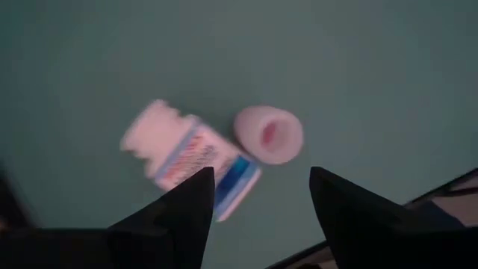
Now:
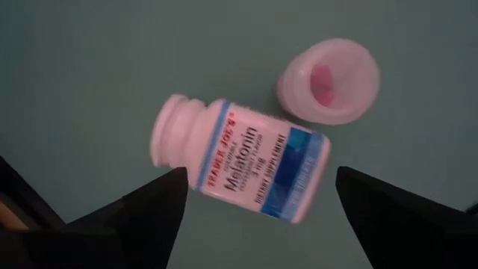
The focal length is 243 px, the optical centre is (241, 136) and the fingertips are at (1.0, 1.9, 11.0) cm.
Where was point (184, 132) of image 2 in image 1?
[160, 131]
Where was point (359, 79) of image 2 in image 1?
[291, 142]
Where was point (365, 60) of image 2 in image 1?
[297, 132]
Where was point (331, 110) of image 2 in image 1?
[268, 153]
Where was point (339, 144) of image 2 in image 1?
[267, 177]
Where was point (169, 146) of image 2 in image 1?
[145, 139]
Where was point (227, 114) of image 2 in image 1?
[197, 130]
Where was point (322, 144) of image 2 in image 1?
[255, 172]
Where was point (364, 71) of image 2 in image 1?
[295, 138]
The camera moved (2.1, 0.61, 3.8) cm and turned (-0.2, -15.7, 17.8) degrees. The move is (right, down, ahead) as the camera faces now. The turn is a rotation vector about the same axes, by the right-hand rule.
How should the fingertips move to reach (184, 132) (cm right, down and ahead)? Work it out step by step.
Match in image 1: (160, 131)
Lens distortion: small
With the camera's turn undone = (160, 131) rotated by (0.2, 15.7, -17.8) degrees = (230, 144)
Shift in x = 230 - 184 = 46 px
Pixels from centre = 230 - 241 = -11 px
Depth = (focal length * move right - pixels from centre * move ahead) / shift = (243 * 2.1 - (-11) * 3.8) / 46 = (510.3 - (-41.8)) / 46 = 552.1 / 46 = 12.0 cm
Right of the camera = (x - centre x) * depth / focal length = (184 - 241) * 12.0 / 243 = -2.8 cm
Down from the camera = (y - centre y) * depth / focal length = (132 - 136) * 12.0 / 243 = -0.2 cm
From the fingertips = (right, down, depth) - fingertips = (-2.8, -0.2, 12.0) - (1.0, 1.9, 11.0) = (-3.8, -2.1, 1.0) cm
Between the fingers? no
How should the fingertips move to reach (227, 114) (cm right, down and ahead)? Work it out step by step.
Match in image 1: (197, 130)
Lens distortion: small
With the camera's turn undone = (197, 130) rotated by (0.2, 15.7, -17.8) degrees = (263, 133)
Shift in x = 263 - 227 = 36 px
Pixels from centre = 263 - 241 = 22 px
Depth = (focal length * move right - pixels from centre * move ahead) / shift = (243 * 2.1 - 22 * 3.8) / 36 = (510.3 - 83.6) / 36 = 426.7 / 36 = 11.9 cm
Right of the camera = (x - centre x) * depth / focal length = (227 - 241) * 11.9 / 243 = -0.7 cm
Down from the camera = (y - centre y) * depth / focal length = (114 - 136) * 11.9 / 243 = -1.1 cm
From the fingertips = (right, down, depth) - fingertips = (-0.7, -1.1, 11.9) - (1.0, 1.9, 11.0) = (-1.7, -3.0, 0.9) cm
Between the fingers? no
